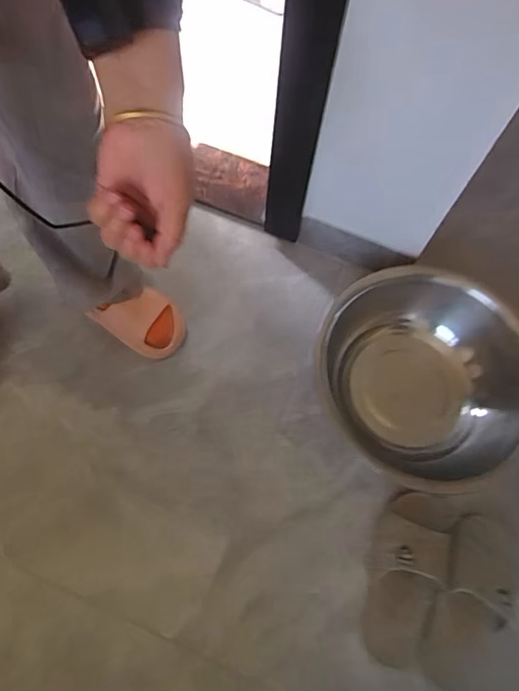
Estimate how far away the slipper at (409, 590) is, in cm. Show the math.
Opposite edges: (419, 492), (393, 668)
True span parallel to the image plane ≈ 27.7 cm
Span in the image = √((419 - 393)² + (668 - 492)²) = 178 px
Focal length ≈ 440 px
Distance = focal length × true span / span in the image = 440 × 27.7 / 178 = 68.5 cm
